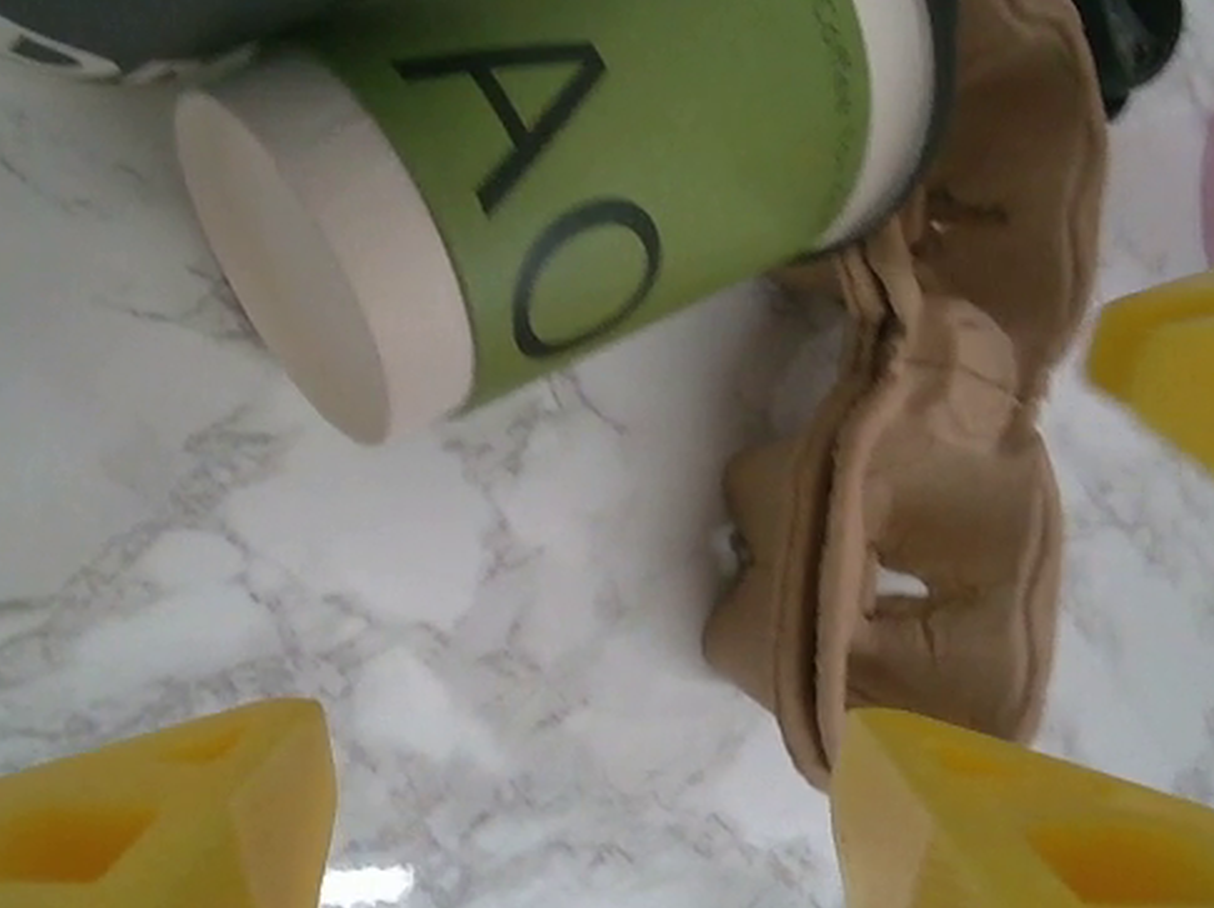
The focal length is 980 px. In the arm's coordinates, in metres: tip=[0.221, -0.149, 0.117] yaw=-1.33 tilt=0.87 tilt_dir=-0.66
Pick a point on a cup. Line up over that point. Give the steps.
Cup: at (607, 126)
Spot straight below the gripper: (186, 602)
Offset right in the image ≈ 0.034 m
Offset up in the image ≈ 0.075 m
Image right, in the arm's axes = (cos(yaw), sin(yaw)) = (cos(-1.33), sin(-1.33)) = (0.238, -0.971)
Image up, in the arm's axes = (-sin(yaw), cos(yaw)) = (0.971, 0.238)
Move = offset right × image right + offset up × image up = 0.034 × (0.238, -0.971) + 0.075 × (0.971, 0.238) = (0.081, -0.015) m
New position = tip + move = (0.221, -0.149) + (0.081, -0.015) = (0.302, -0.164) m
Length of the move = √(0.081² + (-0.015)²) = 0.082 m
Lined up already (within 0.02 m)? 0.082 ≥ 0.02, so no
